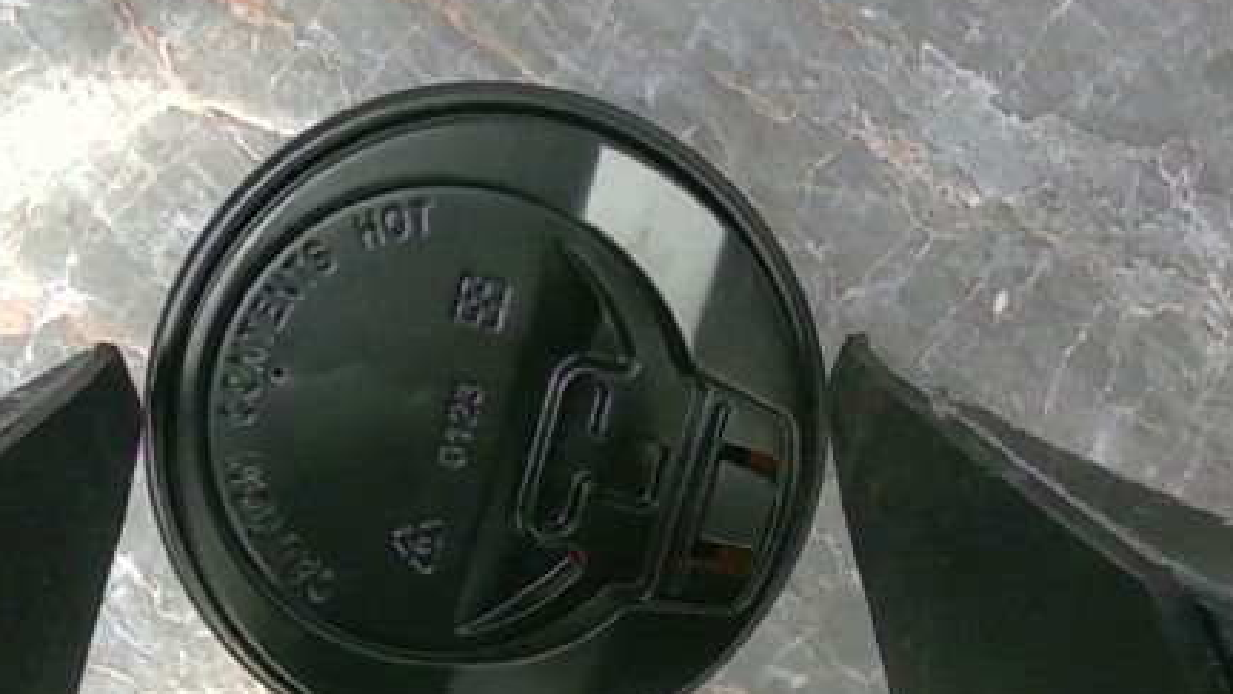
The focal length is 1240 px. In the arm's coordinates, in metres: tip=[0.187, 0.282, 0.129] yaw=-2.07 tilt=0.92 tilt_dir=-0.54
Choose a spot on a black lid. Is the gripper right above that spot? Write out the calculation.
Black lid: at (486, 452)
Going straight down, the gripper lands at: (479, 373)
Gap right in the image ≈ 0.001 m
Gap up in the image ≈ -0.010 m
Image right, in the arm's axes = (cos(yaw), sin(yaw)) = (cos(-2.07), sin(-2.07)) = (-0.479, -0.878)
Image up, in the arm's axes = (-sin(yaw), cos(yaw)) = (0.878, -0.479)
Move = gap right * image right + gap up * image up = 0.001 * (-0.479, -0.878) + (-0.010) * (0.878, -0.479) = (-0.009, 0.004) m
New position = tip + move = (0.187, 0.282) + (-0.009, 0.004) = (0.178, 0.286) m
Length of the move = sqrt((-0.009)^2 + 0.004^2) = 0.010 m
Lined up (within 0.02 m)? 0.010 < 0.02, so yes
